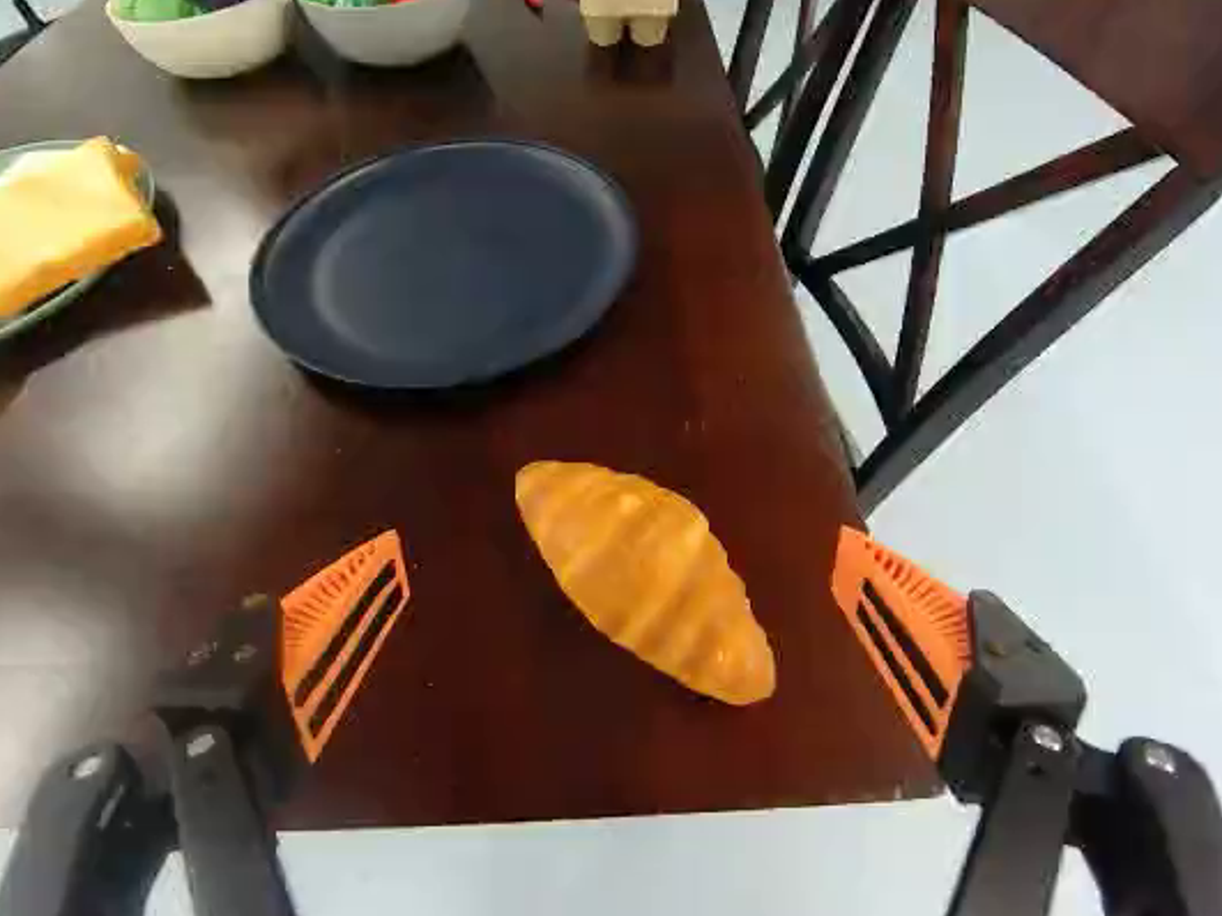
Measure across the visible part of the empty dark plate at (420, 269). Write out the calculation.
Real span ≈ 25.4 cm
Edges: (249, 291), (637, 242)
Span in the image = √((637 - 249)² + (291 - 242)²) = 391 px
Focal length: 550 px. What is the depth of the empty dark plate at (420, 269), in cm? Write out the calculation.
Depth = focal length · real span / span in the image = 550 · 25.4 / 391 = 35.7 cm
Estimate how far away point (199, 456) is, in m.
0.300
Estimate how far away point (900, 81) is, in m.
1.980
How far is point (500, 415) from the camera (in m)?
0.313
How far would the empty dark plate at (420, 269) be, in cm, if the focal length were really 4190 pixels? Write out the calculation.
Depth = focal length · real span / span in the image = 4190 · 25.4 / 391 = 272.2 cm
